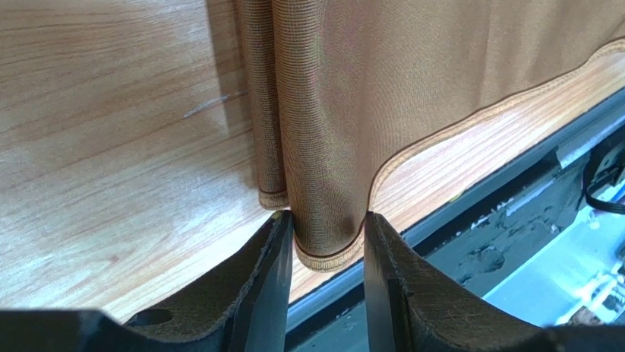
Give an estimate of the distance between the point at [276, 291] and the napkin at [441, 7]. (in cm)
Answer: 11.2
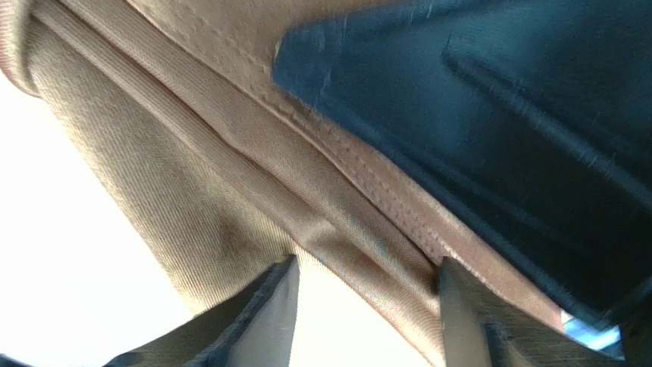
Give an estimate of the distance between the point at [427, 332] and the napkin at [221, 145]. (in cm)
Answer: 8.5
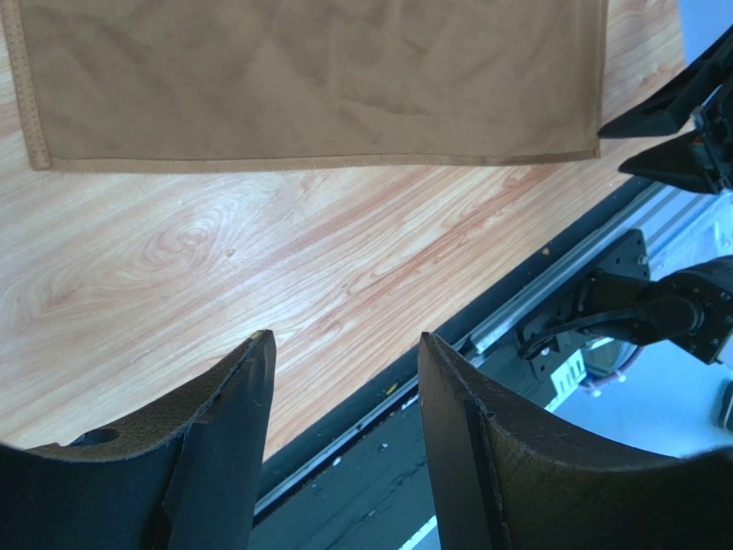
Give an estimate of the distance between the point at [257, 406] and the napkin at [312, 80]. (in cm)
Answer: 26.7
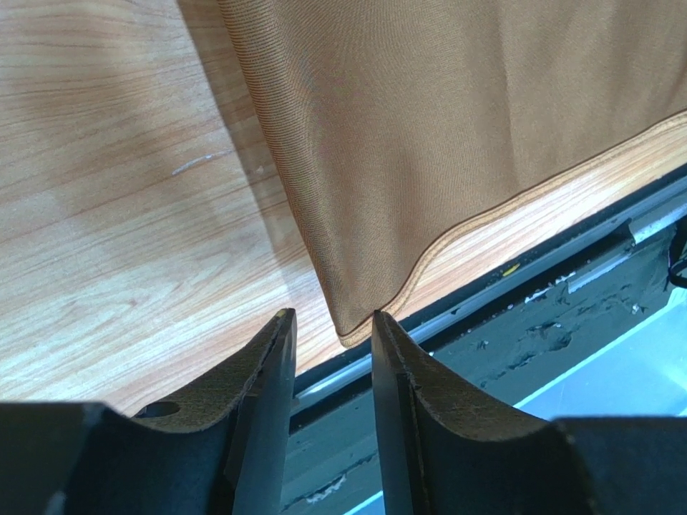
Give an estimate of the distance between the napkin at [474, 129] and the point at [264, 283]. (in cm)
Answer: 10.0
